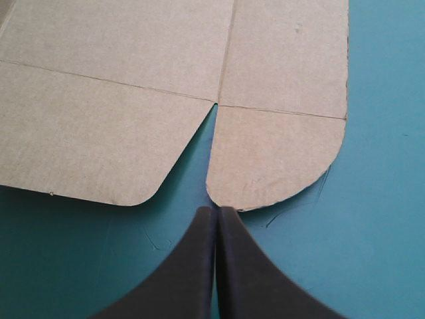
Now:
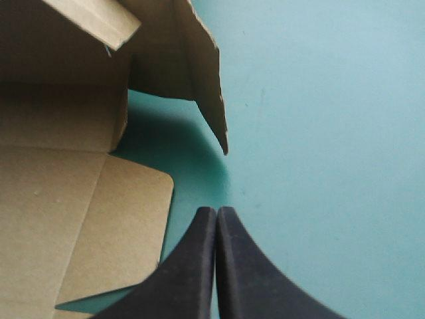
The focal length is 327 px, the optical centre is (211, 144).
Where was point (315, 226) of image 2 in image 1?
[377, 123]
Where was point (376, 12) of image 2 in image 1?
out of view
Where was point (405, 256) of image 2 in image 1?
out of view
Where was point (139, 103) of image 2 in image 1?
out of view
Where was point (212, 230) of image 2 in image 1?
on the gripper
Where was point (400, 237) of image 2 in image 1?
out of view
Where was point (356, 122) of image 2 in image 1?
out of view
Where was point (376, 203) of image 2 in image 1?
out of view
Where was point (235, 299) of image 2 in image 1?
on the gripper
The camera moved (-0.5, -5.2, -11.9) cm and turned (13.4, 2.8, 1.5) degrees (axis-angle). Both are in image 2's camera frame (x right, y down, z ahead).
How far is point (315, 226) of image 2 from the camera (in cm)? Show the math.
In image 1: (377, 123)
Lens distortion: small
With the camera's turn undone = (377, 123) rotated by (-13.4, -2.8, -1.5) degrees = (359, 196)
Disparity in x = 359 - 315 = 44 px
Pixels from centre = 359 - 211 = 148 px
Depth = (focal length · move right - pixels from centre · move ahead) / disparity = (327 · (-0.5) - 148 · (-11.9)) / 44 = (-163.5 - (-1761.2)) / 44 = 1597.7 / 44 = 36.3 cm
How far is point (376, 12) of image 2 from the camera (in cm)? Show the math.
In image 1: out of view, so can't triangulate
Estimated depth ≈ 58.9 cm
